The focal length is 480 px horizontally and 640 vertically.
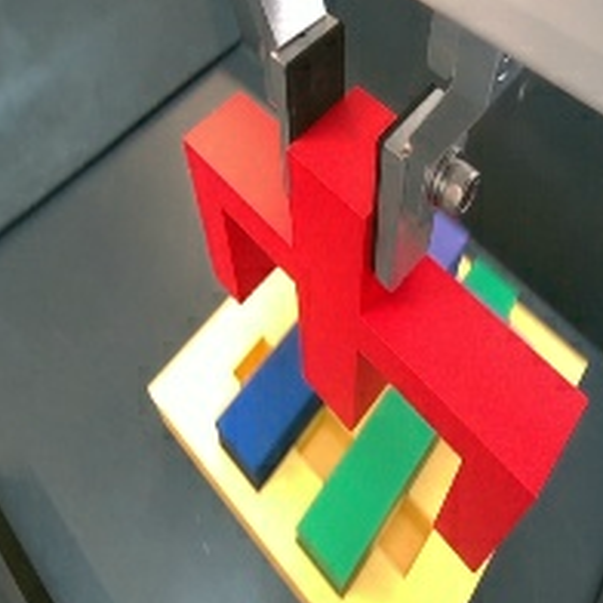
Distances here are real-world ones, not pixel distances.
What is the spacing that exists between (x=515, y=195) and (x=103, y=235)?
0.378 meters

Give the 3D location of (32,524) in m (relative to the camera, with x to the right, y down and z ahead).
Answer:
(-0.200, 0.125, 0.362)

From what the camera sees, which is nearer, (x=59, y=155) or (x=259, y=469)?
(x=259, y=469)

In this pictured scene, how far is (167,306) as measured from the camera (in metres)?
0.438

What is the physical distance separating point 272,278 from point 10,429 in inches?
9.03

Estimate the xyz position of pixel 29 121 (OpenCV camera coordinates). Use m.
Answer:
(-0.261, -0.130, 0.474)

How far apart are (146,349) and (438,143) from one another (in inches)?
13.97

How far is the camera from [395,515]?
1.036ft

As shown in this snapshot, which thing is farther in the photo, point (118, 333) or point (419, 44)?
point (118, 333)

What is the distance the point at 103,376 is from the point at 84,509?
8.3 cm

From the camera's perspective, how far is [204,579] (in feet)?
1.127

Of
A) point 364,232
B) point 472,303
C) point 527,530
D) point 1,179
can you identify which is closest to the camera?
point 364,232

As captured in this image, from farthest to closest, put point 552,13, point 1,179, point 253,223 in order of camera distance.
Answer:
point 1,179
point 253,223
point 552,13

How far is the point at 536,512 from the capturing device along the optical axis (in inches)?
14.04

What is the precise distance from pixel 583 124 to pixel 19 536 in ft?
1.498

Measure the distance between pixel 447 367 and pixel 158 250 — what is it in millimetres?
368

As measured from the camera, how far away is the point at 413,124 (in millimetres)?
117

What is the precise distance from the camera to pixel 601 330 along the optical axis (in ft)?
1.295

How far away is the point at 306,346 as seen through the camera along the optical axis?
0.202 metres

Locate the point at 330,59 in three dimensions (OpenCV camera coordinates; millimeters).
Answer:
(9, -54, 143)

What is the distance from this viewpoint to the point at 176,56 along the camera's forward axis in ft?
1.787

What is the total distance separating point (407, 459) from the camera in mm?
293
